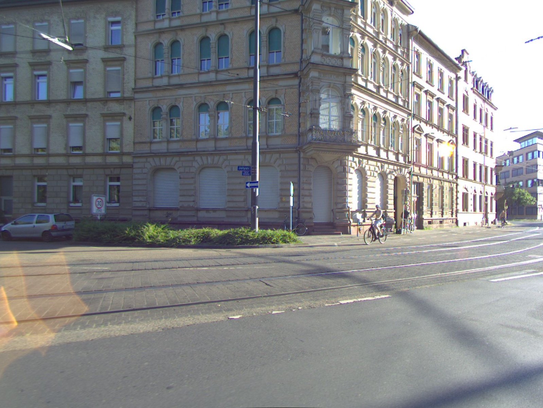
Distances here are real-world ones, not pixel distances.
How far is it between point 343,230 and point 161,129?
13.5 m

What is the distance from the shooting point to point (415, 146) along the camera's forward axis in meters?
28.2

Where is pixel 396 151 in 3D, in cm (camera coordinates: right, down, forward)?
(966, -390, 2535)

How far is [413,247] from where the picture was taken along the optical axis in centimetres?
1408

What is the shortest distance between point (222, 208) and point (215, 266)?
11767 mm

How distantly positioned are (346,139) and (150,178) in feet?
43.6

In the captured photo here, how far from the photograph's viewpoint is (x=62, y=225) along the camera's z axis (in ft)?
57.6

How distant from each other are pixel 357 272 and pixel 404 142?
21.2m

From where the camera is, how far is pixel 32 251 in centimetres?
1287

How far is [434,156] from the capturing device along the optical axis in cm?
3071

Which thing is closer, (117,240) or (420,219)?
(117,240)

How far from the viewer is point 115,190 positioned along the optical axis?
26874mm

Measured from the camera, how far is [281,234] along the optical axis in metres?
15.4

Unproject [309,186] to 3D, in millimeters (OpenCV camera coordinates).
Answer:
(2252, -977, 19773)

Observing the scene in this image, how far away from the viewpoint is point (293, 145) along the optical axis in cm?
1997

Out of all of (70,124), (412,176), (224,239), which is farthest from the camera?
(412,176)

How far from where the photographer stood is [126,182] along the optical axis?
2313 centimetres

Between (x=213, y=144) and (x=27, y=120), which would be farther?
(x=27, y=120)

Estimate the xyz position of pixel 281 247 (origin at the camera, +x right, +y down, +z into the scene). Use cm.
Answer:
(44, 177, 1429)

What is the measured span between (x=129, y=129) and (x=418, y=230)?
885 inches

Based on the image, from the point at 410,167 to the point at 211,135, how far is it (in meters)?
16.3

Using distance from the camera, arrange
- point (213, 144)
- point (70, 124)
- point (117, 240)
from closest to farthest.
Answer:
point (117, 240) → point (213, 144) → point (70, 124)

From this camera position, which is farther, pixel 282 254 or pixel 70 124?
pixel 70 124
